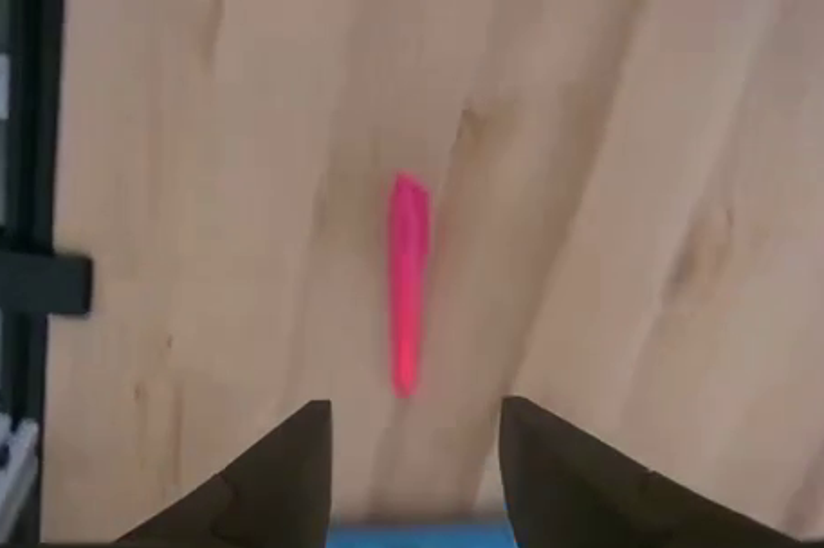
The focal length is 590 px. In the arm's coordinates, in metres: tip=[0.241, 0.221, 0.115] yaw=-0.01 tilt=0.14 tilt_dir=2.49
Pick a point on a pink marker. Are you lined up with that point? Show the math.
Pink marker: at (408, 282)
Going straight down, the gripper lands at: (426, 286)
Error right in the picture ≈ -0.007 m
Error up in the picture ≈ 0.002 m
Picture right, in the arm's axes = (cos(yaw), sin(yaw)) = (cos(-0.01), sin(-0.01)) = (1.000, -0.010)
Picture up, in the arm's axes = (-sin(yaw), cos(yaw)) = (0.010, 1.000)
Move = error right · picture right + error up · picture up = -0.007 · (1.000, -0.010) + 0.002 · (0.010, 1.000) = (-0.007, 0.002) m
Target = tip + move = (0.241, 0.221) + (-0.007, 0.002) = (0.234, 0.223) m
Length of the move = √((-0.007)² + 0.002²) = 0.007 m
Lined up (within 0.02 m)? 0.007 < 0.02, so yes
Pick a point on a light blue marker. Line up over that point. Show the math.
Light blue marker: at (413, 539)
Going straight down, the gripper lands at: (426, 286)
Error right in the picture ≈ -0.002 m
Error up in the picture ≈ -0.110 m
Picture right, in the arm's axes = (cos(yaw), sin(yaw)) = (cos(-0.01), sin(-0.01)) = (1.000, -0.010)
Picture up, in the arm's axes = (-sin(yaw), cos(yaw)) = (0.010, 1.000)
Move = error right · picture right + error up · picture up = -0.002 · (1.000, -0.010) + (-0.110) · (0.010, 1.000) = (-0.003, -0.110) m
Target = tip + move = (0.241, 0.221) + (-0.003, -0.110) = (0.238, 0.111) m
Length of the move = √((-0.003)² + (-0.110)²) = 0.110 m
Lined up before the move (within 0.02 m)? 0.110 ≥ 0.02, so no
